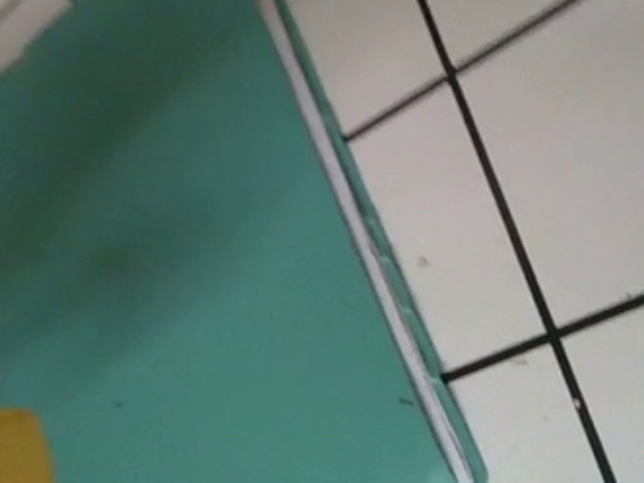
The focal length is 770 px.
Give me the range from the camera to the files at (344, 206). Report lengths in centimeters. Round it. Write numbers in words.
Thirty centimetres.

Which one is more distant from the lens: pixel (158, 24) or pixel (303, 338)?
Pixel (158, 24).

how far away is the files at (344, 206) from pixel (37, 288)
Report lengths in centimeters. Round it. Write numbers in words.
Twenty-one centimetres.

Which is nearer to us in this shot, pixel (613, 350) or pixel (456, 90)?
Pixel (613, 350).

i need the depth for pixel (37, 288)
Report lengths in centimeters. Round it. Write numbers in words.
Forty-three centimetres.

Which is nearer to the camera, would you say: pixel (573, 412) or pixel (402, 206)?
Pixel (573, 412).

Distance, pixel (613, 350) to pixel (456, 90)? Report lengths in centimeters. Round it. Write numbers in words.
Eleven centimetres.

